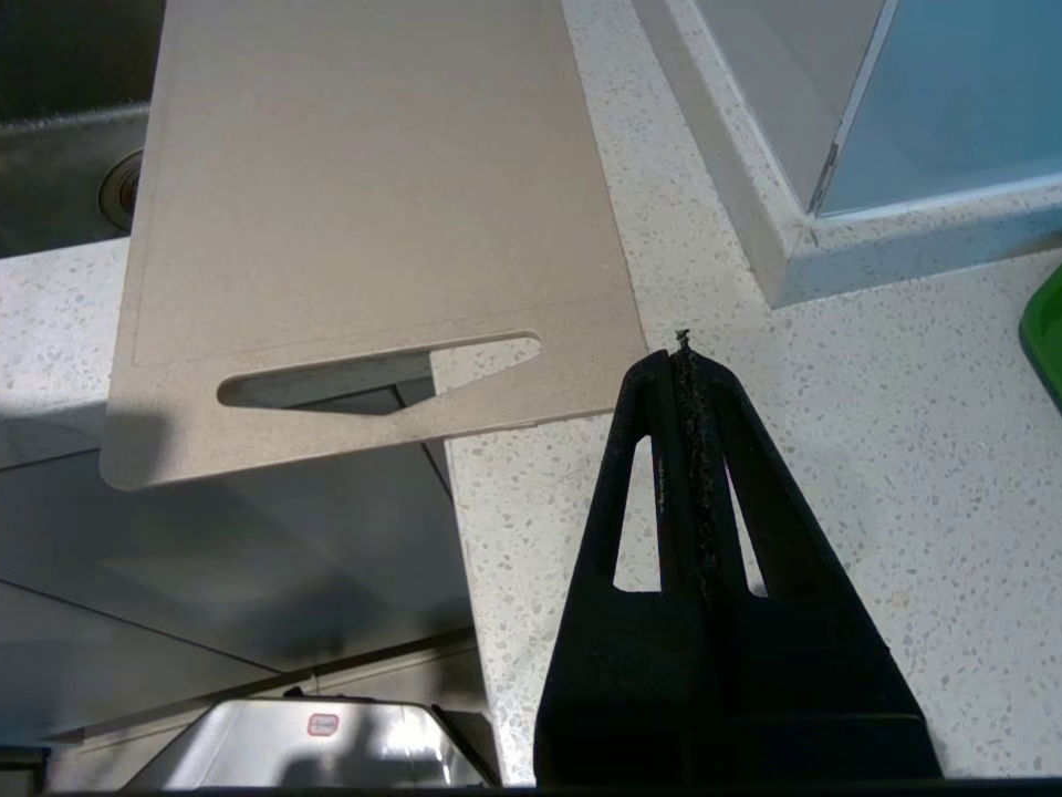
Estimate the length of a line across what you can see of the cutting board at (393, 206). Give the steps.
True size ≈ 25.6 cm
Endpoints: (130, 248), (603, 173)
Size in pixels = √((603 − 130)² + (248 − 173)²) = 479 px
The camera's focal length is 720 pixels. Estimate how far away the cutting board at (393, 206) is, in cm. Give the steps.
Distance from the camera = focal length × true size ÷ size in pixels = 720 × 25.6 ÷ 479 = 38.5 cm
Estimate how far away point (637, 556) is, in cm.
30.3
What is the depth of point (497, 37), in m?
0.458
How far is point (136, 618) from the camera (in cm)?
66.0
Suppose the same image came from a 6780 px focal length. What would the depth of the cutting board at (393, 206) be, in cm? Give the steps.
Distance from the camera = focal length × true size ÷ size in pixels = 6780 × 25.6 ÷ 479 = 362.4 cm
